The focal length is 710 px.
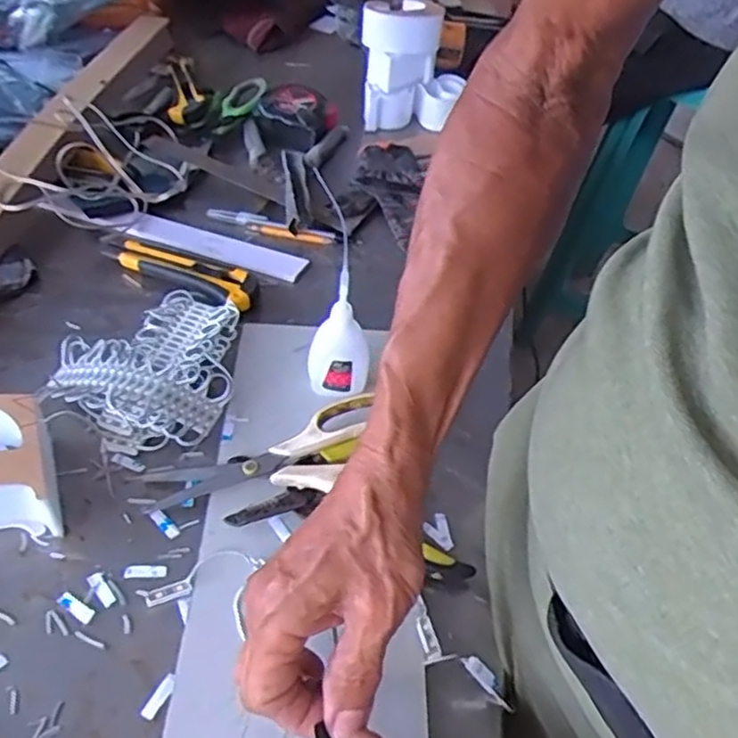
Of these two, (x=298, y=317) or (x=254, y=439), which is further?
(x=298, y=317)

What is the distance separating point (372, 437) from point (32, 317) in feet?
1.23

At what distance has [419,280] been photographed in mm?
373

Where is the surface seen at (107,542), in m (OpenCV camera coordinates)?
(-0.166, 0.110, 0.453)

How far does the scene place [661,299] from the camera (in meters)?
0.26

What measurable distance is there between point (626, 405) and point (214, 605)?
0.913ft

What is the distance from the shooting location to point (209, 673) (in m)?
0.40

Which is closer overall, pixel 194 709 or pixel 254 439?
pixel 194 709

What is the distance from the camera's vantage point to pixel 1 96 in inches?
30.76

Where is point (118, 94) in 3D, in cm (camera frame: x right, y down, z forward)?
(-28.5, -31.4, 81.3)

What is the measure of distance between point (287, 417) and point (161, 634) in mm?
181

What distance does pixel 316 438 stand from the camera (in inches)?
19.49

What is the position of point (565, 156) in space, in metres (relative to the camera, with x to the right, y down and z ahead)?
(0.109, -0.117, 0.394)

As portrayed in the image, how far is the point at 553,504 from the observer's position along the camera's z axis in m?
0.28

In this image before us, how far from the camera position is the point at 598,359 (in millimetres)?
281

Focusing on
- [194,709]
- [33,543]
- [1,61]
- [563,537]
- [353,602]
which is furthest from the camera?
[1,61]

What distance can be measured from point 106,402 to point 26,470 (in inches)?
3.00

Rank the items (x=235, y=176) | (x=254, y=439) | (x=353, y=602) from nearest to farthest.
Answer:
(x=353, y=602), (x=254, y=439), (x=235, y=176)

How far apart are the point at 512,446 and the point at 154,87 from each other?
680mm

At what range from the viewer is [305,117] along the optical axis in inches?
31.90

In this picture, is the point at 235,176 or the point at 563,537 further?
the point at 235,176

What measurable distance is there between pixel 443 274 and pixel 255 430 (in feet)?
0.73

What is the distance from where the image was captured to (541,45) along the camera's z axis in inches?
13.71
